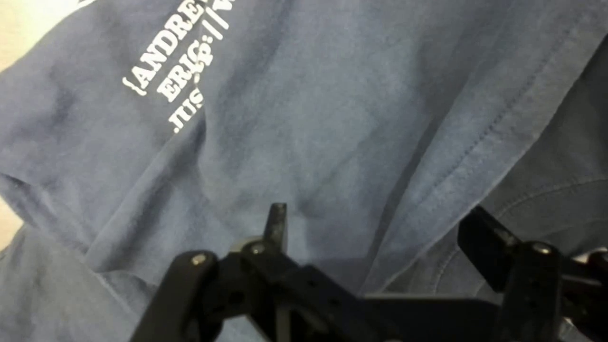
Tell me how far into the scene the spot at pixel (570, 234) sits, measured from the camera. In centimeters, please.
17.9
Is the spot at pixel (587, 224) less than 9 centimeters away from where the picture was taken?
no
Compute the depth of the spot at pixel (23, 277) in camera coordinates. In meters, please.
0.211
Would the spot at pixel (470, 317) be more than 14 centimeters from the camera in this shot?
no
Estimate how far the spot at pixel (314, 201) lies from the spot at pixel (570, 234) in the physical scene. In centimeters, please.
13.3
